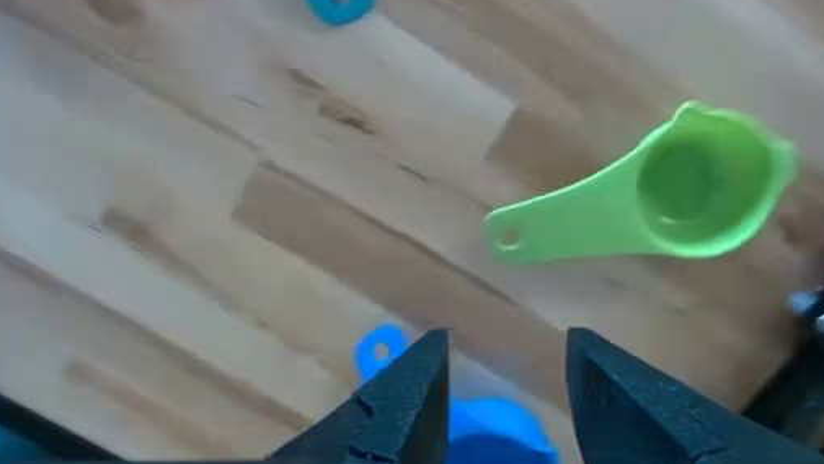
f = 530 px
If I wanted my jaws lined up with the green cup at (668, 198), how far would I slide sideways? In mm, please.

Right by 85 mm.

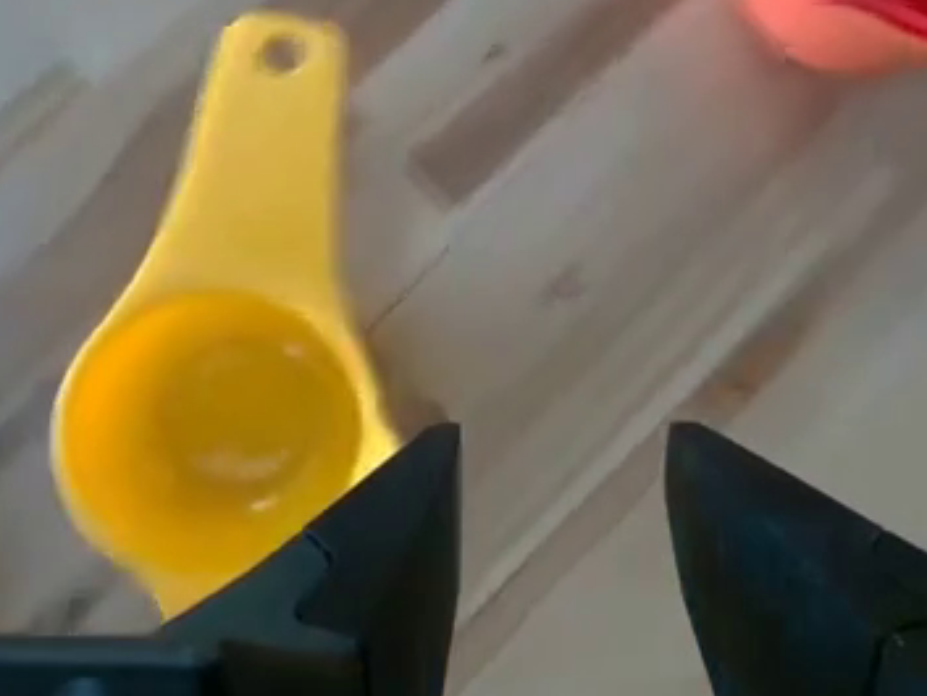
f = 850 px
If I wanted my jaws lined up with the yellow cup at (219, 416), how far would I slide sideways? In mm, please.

Left by 84 mm.

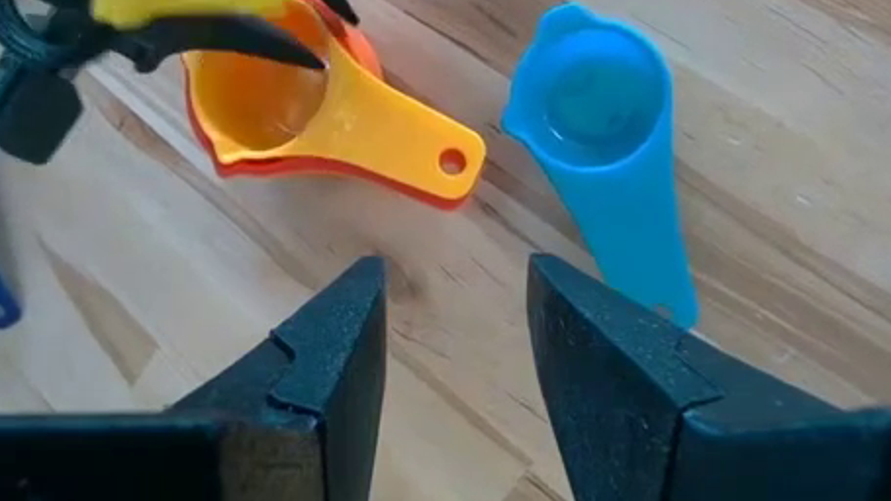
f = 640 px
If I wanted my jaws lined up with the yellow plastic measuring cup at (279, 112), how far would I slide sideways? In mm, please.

Left by 67 mm.

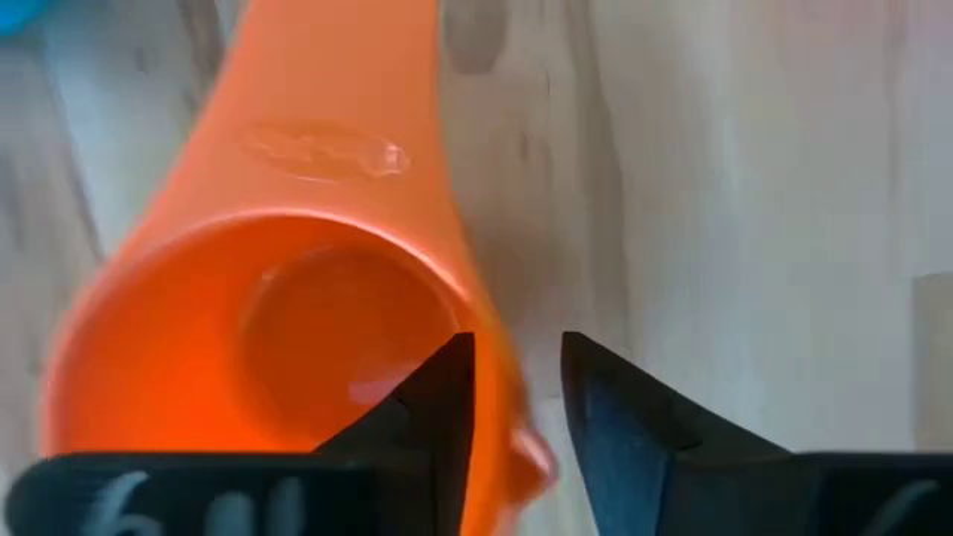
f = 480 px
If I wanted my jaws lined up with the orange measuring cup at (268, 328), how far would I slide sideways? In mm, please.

Left by 67 mm.

